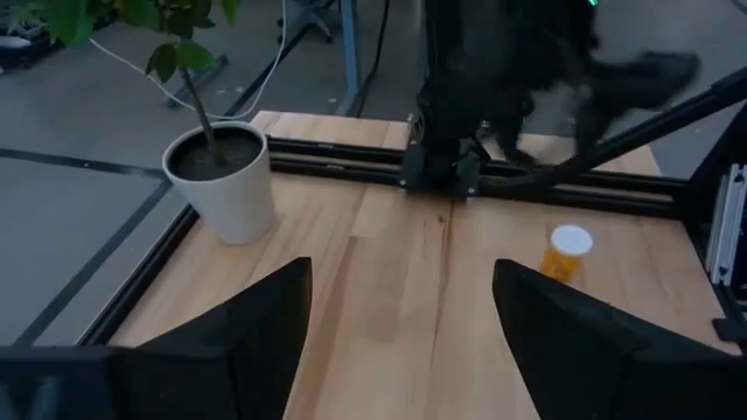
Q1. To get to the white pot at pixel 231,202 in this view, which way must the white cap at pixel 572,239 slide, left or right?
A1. left

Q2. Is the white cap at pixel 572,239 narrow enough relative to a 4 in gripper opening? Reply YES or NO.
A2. YES

